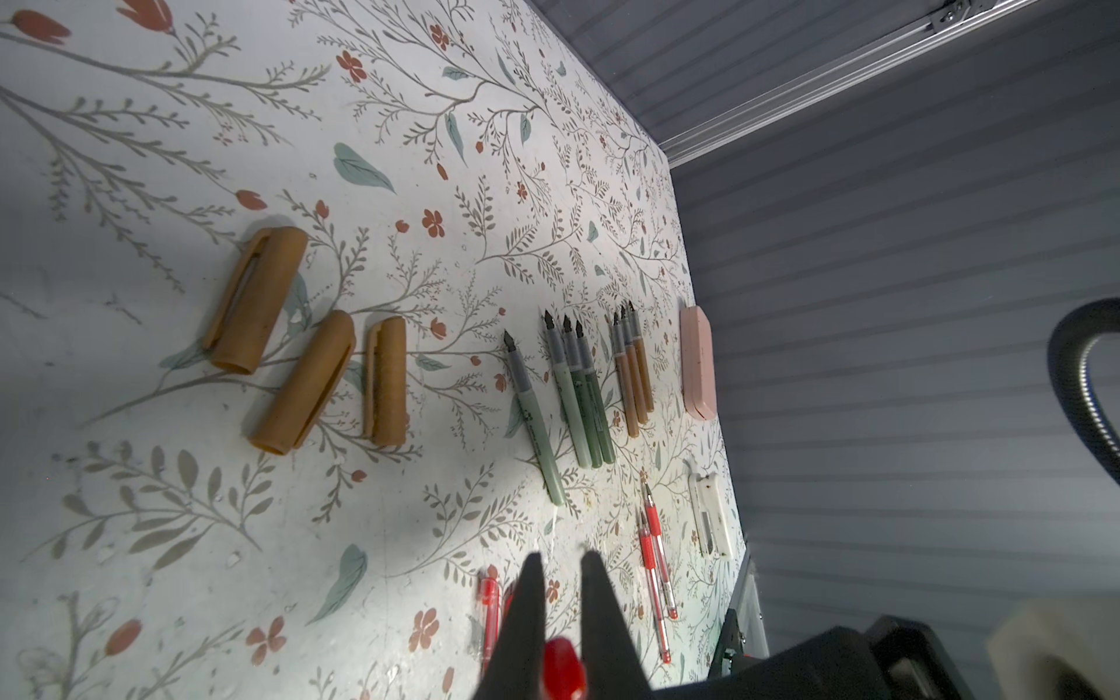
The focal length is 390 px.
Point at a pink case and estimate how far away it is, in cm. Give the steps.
Location: (697, 368)
Opposite edges: (692, 306), (701, 420)
Size in pixels = √((701 − 692)² + (420 − 306)²) = 114 px
Real size ≈ 16.7 cm
Depth = focal length × real size / size in pixels = 390 × 16.7 / 114 = 57.1 cm
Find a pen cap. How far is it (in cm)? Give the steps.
Location: (242, 322)
Opposite edges: (223, 368), (282, 227)
Size in pixels = √((282 − 223)² + (368 − 227)²) = 153 px
Real size ≈ 5.5 cm
Depth = focal length × real size / size in pixels = 390 × 5.5 / 153 = 14.0 cm
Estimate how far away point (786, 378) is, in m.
0.71
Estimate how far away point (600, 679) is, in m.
0.06
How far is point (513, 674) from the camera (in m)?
0.06
